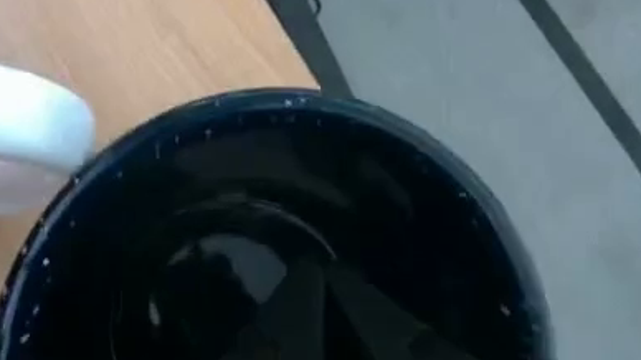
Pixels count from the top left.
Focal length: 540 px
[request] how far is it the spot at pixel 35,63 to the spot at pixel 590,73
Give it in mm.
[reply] 1507
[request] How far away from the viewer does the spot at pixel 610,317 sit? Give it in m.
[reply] 1.338
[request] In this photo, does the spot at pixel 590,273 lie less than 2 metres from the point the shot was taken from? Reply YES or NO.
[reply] YES.
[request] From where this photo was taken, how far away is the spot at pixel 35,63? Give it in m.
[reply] 0.174
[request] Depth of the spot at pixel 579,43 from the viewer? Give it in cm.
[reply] 144.5
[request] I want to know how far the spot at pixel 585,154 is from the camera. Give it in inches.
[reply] 54.9
